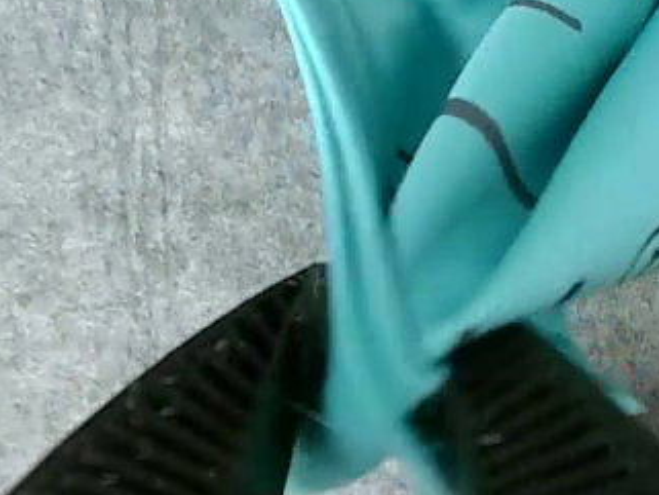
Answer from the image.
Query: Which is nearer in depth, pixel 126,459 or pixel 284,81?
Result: Pixel 126,459 is nearer the lens.
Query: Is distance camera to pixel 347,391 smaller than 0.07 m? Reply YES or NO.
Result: NO
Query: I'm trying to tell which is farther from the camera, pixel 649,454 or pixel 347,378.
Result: It's pixel 347,378.
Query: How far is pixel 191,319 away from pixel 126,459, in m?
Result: Somewhere around 0.183 m.
